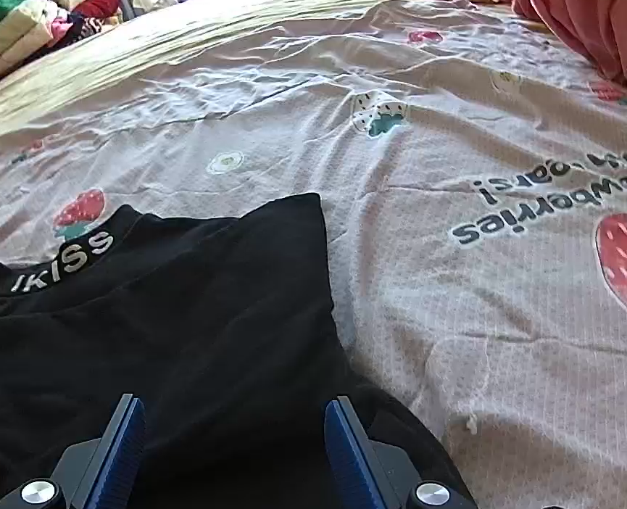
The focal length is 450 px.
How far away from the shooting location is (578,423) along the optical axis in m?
0.156

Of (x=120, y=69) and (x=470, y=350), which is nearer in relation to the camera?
(x=470, y=350)

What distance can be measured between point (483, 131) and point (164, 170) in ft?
0.935

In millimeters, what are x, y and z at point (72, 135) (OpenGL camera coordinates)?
(-316, 169, -522)

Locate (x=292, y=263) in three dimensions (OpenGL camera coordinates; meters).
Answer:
(-0.011, -0.005, -0.242)

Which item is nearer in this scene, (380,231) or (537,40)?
(380,231)

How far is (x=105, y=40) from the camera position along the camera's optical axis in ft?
3.979

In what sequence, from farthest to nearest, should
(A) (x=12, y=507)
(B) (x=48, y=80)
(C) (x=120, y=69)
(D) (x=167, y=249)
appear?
(B) (x=48, y=80)
(C) (x=120, y=69)
(D) (x=167, y=249)
(A) (x=12, y=507)

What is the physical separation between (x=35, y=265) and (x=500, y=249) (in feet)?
1.149

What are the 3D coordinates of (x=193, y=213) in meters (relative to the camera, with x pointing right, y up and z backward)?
(-0.093, 0.033, -0.339)

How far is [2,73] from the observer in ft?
4.533

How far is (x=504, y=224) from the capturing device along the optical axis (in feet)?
0.860

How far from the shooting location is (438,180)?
304mm

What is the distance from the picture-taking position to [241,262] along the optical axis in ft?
0.830

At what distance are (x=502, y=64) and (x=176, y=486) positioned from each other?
52.0 centimetres

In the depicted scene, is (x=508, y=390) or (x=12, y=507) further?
(x=508, y=390)

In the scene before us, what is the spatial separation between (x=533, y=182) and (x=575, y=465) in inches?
8.20

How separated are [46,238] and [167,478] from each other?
29.4 cm

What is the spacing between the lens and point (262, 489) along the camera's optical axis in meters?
0.157

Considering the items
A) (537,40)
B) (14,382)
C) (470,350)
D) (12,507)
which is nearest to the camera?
(12,507)

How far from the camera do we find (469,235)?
0.261m

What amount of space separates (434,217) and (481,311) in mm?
80

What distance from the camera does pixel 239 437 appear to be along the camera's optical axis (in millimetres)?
171
